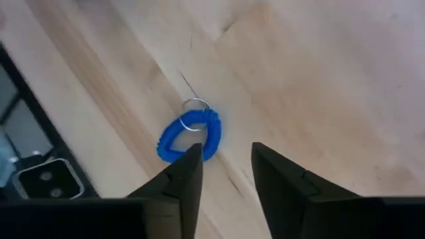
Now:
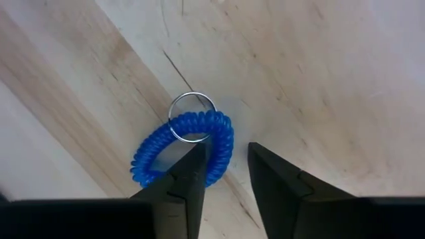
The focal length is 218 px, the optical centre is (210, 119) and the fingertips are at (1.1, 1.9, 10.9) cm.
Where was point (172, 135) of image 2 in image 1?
[182, 126]
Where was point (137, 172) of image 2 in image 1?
[160, 150]
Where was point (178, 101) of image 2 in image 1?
[186, 103]
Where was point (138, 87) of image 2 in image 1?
[163, 95]
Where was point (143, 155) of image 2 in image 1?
[165, 139]
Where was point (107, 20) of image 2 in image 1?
[148, 54]
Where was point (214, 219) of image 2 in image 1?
[212, 190]
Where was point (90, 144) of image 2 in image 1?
[132, 130]
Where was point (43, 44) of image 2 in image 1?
[111, 67]
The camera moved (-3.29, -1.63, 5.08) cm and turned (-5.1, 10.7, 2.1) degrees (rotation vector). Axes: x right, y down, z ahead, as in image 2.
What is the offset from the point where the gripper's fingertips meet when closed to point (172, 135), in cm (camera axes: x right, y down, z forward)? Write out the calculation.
Match in image 1: (182, 126)
Lens distortion: small
Corrected for the turn = (182, 126) rotated by (5.1, -10.7, -2.1) degrees = (139, 108)
Parallax in x = 139 - 172 = -33 px
Pixels from centre = 139 - 210 = -71 px
Depth = (focal length · move right - pixels from centre · move ahead) / parallax = (218 · (-3.29) - (-71) · 5.08) / (-33) = (-717.22 - (-360.68)) / (-33) = -356.54 / (-33) = 10.8 cm
Right of the camera = (x - centre x) · depth / focal length = (172 - 210) · 10.8 / 218 = -1.9 cm
Down from the camera = (y - centre y) · depth / focal length = (135 - 119) · 10.8 / 218 = 0.8 cm
From the fingertips = (right, down, depth) - fingertips = (-1.9, 0.8, 10.8) - (1.1, 1.9, 10.9) = (-3.0, -1.1, -0.1) cm
Is that point where the fingertips would close? maybe
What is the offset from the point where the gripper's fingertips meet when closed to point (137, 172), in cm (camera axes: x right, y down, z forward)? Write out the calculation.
Match in image 1: (160, 150)
Lens distortion: small
Corrected for the turn = (160, 150) rotated by (5.1, -10.7, -2.1) degrees = (116, 134)
Parallax in y = 134 - 172 = -38 px
Pixels from centre = 134 - 119 = 15 px
Depth = (focal length · move down - pixels from centre · move ahead) / parallax = (218 · (-1.63) - 15 · 5.08) / (-38) = (-355.34 - 76.2) / (-38) = -431.54 / (-38) = 11.4 cm
Right of the camera = (x - centre x) · depth / focal length = (137 - 210) · 11.4 / 218 = -3.8 cm
Down from the camera = (y - centre y) · depth / focal length = (172 - 119) · 11.4 / 218 = 2.8 cm
From the fingertips = (right, down, depth) - fingertips = (-3.8, 2.8, 11.4) - (1.1, 1.9, 10.9) = (-4.9, 0.9, 0.5) cm
Is that point where the fingertips would close? maybe
